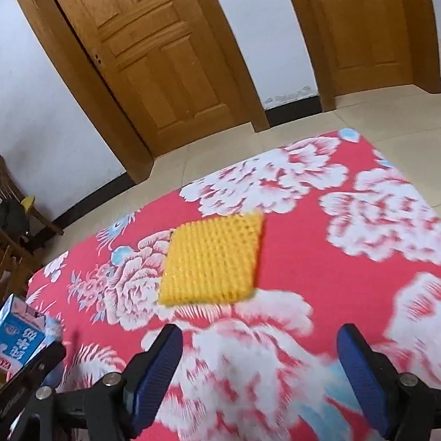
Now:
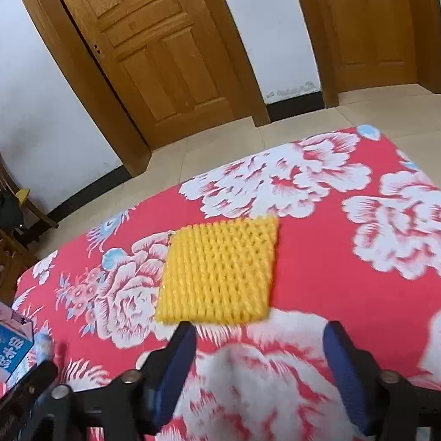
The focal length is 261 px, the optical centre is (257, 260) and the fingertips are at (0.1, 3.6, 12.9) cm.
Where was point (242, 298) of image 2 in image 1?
[231, 281]
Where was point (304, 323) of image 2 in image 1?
[284, 300]
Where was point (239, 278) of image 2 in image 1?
[229, 264]
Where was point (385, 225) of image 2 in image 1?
[356, 216]
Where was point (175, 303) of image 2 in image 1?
[175, 288]
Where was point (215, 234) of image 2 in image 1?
[209, 230]
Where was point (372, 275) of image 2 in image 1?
[343, 258]
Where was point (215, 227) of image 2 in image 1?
[210, 223]
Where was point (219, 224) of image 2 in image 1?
[213, 221]
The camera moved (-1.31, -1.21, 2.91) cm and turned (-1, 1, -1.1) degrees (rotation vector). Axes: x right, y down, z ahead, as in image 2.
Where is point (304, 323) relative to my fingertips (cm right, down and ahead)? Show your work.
Same point in image 1: (284, 300)
Lens distortion: too large to triangulate
Estimated depth ~ 14.4 cm
Right of the camera ~ 2.7 cm
Down from the camera ~ 3.6 cm
From the fingertips = (right, down, depth) - fingertips = (2.7, 3.6, 14.4) - (0.1, 3.6, 12.9) = (2.6, 0.0, 1.5) cm
Between the fingers? maybe
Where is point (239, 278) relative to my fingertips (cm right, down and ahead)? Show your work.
Same point in image 1: (229, 264)
Lens distortion: small
Corrected for the turn = (229, 264) rotated by (1, -1, 1.1) degrees = (224, 259)
Shift in y = 259 - 278 = -19 px
Pixels from centre = 259 - 260 = -1 px
Depth = (focal length * move down - pixels from centre * move ahead) / shift = (261 * (-1.21) - (-1) * 2.91) / (-19) = (-315.81 - (-2.91)) / (-19) = -312.9 / (-19) = 16.5 cm
Right of the camera = (x - centre x) * depth / focal length = (239 - 257) * 16.5 / 261 = -1.1 cm
Down from the camera = (y - centre y) * depth / focal length = (278 - 260) * 16.5 / 261 = 1.1 cm
From the fingertips = (right, down, depth) - fingertips = (-1.1, 1.1, 16.5) - (0.1, 3.6, 12.9) = (-1.2, -2.5, 3.6) cm
Between the fingers? no
